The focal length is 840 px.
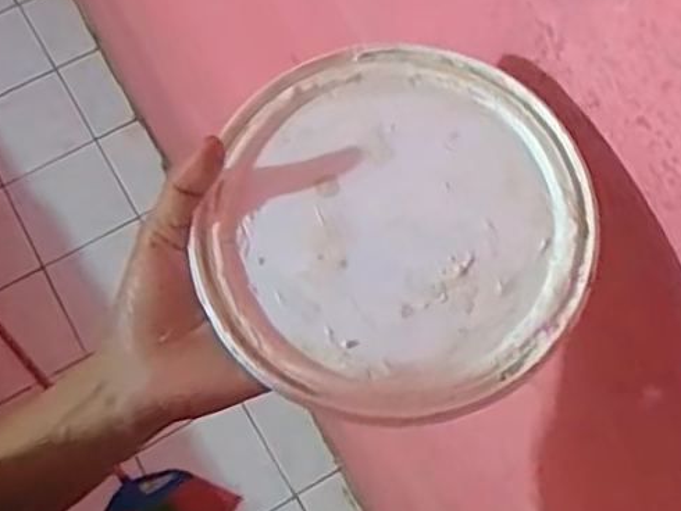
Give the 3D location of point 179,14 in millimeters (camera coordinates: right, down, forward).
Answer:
(-317, -475, 1630)

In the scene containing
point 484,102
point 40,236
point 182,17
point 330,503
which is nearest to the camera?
point 484,102

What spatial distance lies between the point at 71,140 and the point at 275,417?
111.4 centimetres

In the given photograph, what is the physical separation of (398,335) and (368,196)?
0.066 meters

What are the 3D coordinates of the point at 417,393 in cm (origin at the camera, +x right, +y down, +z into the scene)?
(3.2, 5.8, 35.5)

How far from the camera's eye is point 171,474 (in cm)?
210.2

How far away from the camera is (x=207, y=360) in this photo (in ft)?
1.221

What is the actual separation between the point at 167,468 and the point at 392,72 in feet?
6.106

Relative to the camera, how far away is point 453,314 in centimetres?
36.8

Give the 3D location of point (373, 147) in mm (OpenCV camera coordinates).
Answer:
(15, -51, 396)

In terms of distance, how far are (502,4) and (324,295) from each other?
0.568 ft

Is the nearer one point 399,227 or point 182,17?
point 399,227

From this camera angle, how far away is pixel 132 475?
2095 mm

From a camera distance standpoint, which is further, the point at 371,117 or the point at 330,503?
the point at 330,503

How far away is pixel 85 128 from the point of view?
2591 mm

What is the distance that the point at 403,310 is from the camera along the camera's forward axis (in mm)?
370

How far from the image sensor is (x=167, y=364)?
0.374 metres

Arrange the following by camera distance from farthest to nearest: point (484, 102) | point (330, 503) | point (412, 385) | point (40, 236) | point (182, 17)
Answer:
point (40, 236) → point (330, 503) → point (182, 17) → point (484, 102) → point (412, 385)

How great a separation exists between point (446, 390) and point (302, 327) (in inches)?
2.66

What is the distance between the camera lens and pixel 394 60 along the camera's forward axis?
406 mm

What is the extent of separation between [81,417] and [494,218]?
215 millimetres

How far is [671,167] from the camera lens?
35.8 centimetres
